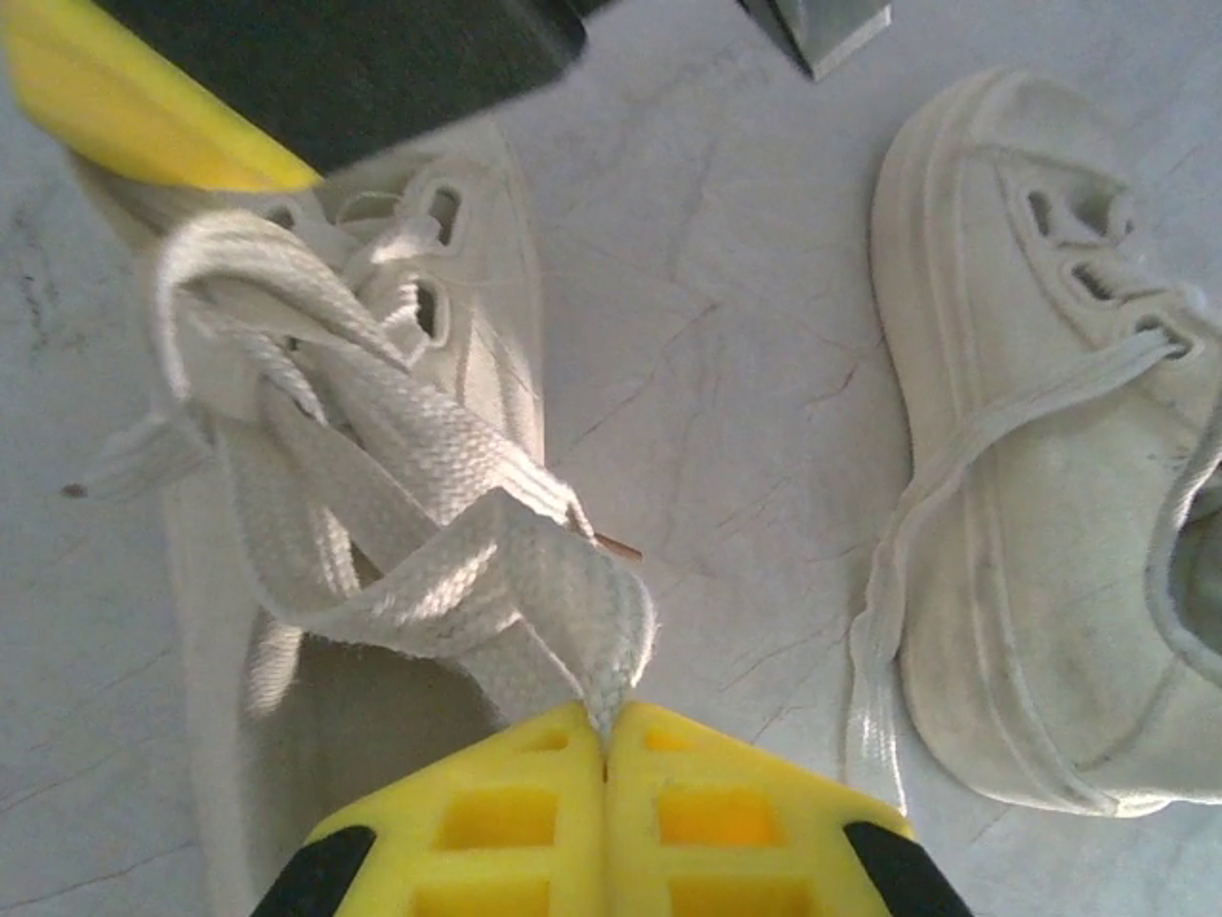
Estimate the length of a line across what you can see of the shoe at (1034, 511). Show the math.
True size ≈ 23.4 cm
Edge pixels: (1034, 77), (1034, 805)
Size in pixels = 805 - 77 = 728 px
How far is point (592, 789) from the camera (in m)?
0.07
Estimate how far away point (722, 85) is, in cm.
28.2
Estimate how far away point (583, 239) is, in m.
0.25
